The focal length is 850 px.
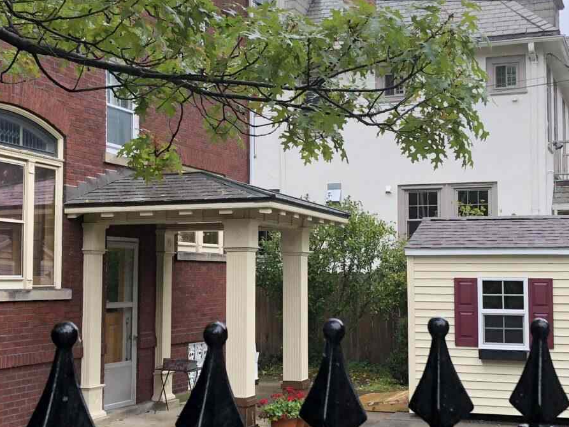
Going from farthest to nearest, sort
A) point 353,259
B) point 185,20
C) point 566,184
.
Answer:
point 566,184, point 353,259, point 185,20

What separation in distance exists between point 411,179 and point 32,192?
11.2 m

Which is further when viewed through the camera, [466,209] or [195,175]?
[466,209]

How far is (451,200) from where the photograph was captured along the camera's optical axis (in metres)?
19.8

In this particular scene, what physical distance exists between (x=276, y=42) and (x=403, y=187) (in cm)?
1658

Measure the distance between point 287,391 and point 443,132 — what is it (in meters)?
7.34

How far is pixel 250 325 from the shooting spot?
36.3 ft

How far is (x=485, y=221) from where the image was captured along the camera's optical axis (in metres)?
13.5

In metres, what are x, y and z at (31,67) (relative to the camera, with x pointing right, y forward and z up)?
(-1.28, 4.30, 0.74)

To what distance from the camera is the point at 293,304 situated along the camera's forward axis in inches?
493

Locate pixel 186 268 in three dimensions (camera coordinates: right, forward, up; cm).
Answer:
(-172, 1495, -97)

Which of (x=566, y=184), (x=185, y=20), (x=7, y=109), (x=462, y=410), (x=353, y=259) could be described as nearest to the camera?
(x=462, y=410)

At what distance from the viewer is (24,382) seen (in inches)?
408

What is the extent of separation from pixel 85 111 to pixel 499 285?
260 inches

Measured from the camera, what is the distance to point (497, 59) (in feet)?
64.0

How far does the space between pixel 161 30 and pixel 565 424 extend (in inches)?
416

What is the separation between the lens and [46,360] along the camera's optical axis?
35.7 ft

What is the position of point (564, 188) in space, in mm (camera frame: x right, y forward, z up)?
(7491, 22711, 659)

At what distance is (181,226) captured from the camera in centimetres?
1368

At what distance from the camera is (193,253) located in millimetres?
15098

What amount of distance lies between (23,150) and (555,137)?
555 inches

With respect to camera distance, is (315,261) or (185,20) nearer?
(185,20)

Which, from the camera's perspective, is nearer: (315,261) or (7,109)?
(7,109)
